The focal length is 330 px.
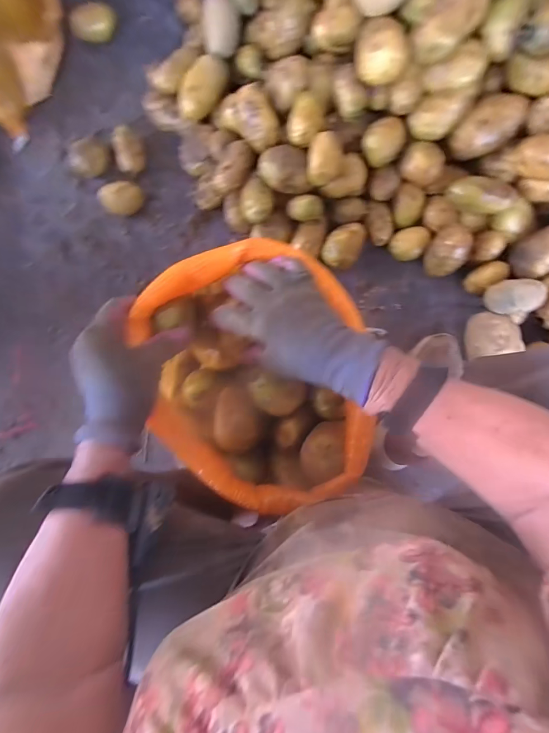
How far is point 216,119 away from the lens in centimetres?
62.3

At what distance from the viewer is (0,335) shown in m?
0.71

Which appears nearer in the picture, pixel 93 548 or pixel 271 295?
pixel 93 548

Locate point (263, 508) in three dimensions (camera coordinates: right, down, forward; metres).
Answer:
(-0.013, 0.160, 0.378)

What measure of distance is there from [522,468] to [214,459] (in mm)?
277

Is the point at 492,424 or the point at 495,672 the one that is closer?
the point at 495,672

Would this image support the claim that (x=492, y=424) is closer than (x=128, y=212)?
Yes

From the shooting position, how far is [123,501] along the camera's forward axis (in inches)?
10.80

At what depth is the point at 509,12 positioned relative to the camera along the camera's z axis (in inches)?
17.82

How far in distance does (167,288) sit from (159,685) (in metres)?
0.30

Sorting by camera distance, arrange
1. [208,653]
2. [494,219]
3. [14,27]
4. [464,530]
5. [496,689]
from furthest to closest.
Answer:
[14,27] → [494,219] → [464,530] → [208,653] → [496,689]

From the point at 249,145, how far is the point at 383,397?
1.719 ft

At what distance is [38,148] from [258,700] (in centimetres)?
100.9

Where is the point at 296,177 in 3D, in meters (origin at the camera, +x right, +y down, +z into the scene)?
(0.037, -0.321, 0.568)

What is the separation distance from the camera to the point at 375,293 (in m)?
0.65

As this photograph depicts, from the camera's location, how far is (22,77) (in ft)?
2.27

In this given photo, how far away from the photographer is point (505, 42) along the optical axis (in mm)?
472

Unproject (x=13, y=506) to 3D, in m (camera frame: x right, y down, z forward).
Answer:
(-0.236, 0.126, 0.302)

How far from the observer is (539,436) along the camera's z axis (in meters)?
0.22

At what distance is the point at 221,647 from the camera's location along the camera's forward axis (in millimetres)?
198

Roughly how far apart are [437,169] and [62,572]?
0.74 meters

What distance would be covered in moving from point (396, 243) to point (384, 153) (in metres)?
0.15

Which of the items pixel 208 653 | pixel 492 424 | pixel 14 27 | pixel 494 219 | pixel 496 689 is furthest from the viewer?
pixel 14 27
